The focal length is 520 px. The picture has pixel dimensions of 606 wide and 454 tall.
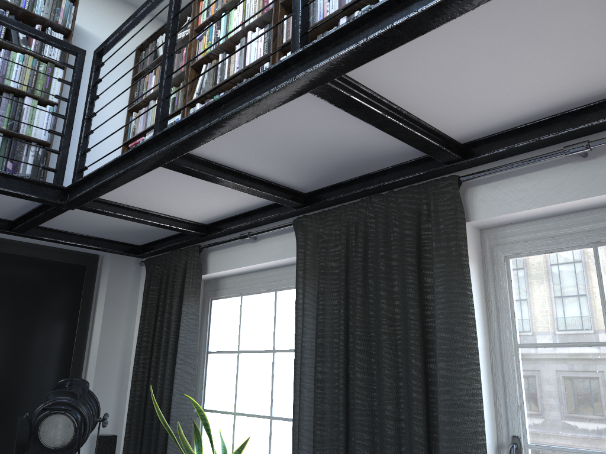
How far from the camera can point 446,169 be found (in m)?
2.14

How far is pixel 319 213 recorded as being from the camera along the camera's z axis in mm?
2560

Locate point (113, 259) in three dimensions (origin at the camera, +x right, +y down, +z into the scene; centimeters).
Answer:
(-138, 39, 382)

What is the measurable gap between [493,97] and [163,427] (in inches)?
99.7

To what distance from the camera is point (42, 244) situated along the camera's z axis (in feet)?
11.8

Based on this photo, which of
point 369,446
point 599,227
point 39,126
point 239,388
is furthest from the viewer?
point 39,126

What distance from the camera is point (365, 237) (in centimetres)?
230

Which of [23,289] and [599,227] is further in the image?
[23,289]

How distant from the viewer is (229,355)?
10.5ft

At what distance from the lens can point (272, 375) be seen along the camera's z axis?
2856 mm

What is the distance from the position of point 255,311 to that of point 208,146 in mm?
1296

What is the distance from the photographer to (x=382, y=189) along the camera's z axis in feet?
7.82

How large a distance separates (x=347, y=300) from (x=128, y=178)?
3.63 feet

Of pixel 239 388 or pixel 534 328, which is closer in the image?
pixel 534 328

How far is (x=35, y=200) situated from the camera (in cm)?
265

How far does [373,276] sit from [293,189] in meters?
0.65

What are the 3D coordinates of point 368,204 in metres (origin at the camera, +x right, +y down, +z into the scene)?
(0.29, -0.01, 2.34)

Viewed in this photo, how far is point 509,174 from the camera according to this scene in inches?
78.6

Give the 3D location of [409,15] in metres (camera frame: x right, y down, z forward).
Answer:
(0.25, -0.45, 1.24)

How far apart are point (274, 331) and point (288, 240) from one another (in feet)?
1.75

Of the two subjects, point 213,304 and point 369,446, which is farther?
point 213,304

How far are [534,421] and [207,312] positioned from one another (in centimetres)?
212

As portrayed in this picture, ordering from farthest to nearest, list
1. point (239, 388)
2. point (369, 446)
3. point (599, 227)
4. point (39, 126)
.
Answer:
point (39, 126), point (239, 388), point (369, 446), point (599, 227)
